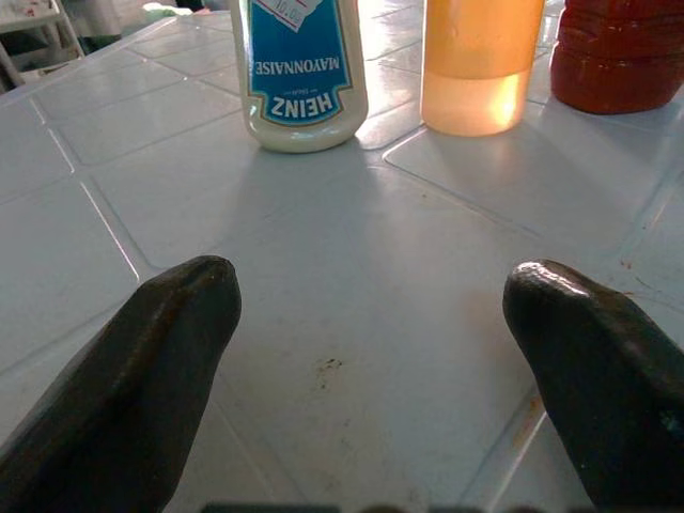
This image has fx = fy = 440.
1. How far does point (432, 203) lie from the point of view of this shot?
[a] 6.8 inches
[b] 4.4 inches
a
2. Order point (362, 184) and point (135, 88) by distance to the camera: which is closest?
[a] point (135, 88)
[b] point (362, 184)
b
3. Is point (36, 229) nearer than 11 inches to the camera or not?
[a] No
[b] Yes
b
4. What distance separates point (111, 56) from point (432, 203)?
[a] 25.5 inches
[b] 15.8 inches
b
5. So how far away from us is point (111, 56) in this picture?
[a] 7.8 inches
[b] 1.7 inches
[c] 16.6 inches
[d] 3.7 inches
c
6. What's the camera's distance to point (236, 480)?
[a] 11.5 inches
[b] 3.6 inches
[c] 6.5 inches
[d] 20.4 inches
b
